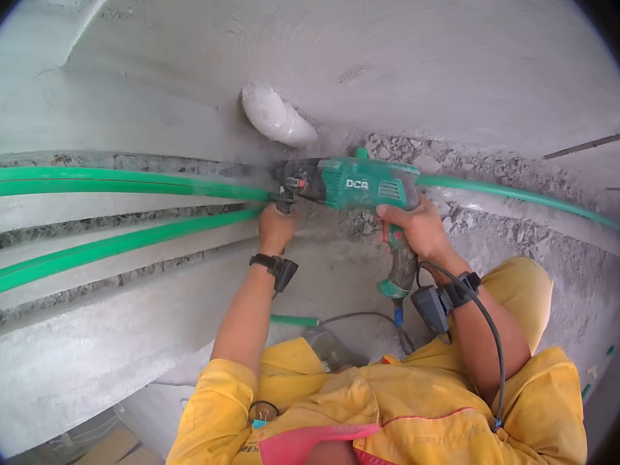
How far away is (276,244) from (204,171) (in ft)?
0.818

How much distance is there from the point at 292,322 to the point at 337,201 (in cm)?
47.0

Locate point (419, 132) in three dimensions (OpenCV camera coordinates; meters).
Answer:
(0.269, -0.244, 0.501)

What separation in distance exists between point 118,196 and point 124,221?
69 mm

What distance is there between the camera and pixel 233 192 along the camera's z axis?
0.398m

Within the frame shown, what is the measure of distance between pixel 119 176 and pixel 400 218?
37.0 cm

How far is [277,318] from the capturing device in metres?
0.744

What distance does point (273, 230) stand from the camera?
0.462 meters

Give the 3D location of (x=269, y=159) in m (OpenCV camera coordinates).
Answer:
(-0.106, -0.196, 0.608)

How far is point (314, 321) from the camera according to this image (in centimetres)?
67.3

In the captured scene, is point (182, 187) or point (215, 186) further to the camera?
point (215, 186)

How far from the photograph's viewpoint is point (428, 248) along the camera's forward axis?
11.34 inches

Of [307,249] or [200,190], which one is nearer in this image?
[200,190]

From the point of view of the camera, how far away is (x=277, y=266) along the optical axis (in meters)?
0.446

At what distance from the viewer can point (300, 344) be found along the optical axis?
1.714 ft

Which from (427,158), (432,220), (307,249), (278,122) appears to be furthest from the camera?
(307,249)

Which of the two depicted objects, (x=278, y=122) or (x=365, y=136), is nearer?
(x=278, y=122)

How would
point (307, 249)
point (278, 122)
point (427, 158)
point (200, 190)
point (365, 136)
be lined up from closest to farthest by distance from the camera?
point (200, 190)
point (278, 122)
point (427, 158)
point (365, 136)
point (307, 249)

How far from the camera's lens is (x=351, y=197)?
36.8 centimetres

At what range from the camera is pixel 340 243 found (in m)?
0.628

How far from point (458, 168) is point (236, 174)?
1.942ft

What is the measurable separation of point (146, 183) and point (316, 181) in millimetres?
276

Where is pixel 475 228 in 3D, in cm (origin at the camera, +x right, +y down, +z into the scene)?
(46.0, -1.6, 54.3)
